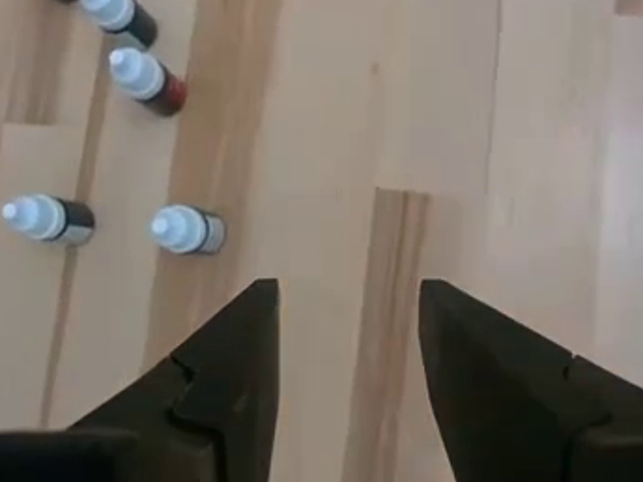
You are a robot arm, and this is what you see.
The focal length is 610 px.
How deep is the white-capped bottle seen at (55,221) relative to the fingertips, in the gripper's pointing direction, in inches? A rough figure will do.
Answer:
Approximately 5 inches.
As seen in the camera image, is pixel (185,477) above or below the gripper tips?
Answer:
Pixel (185,477) appears below the gripper tips in the camera image.
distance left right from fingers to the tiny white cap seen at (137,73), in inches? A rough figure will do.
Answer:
It's 3 inches to the left.
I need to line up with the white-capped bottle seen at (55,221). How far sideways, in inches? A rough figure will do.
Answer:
4 inches to the left.
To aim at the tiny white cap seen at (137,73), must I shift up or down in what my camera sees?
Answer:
Move the hand up.
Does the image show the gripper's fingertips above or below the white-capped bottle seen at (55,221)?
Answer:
In the image, the gripper's fingertips are below the white-capped bottle seen at (55,221).
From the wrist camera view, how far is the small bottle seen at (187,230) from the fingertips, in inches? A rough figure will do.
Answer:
It's 5 inches.
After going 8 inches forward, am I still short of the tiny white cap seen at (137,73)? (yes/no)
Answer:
No
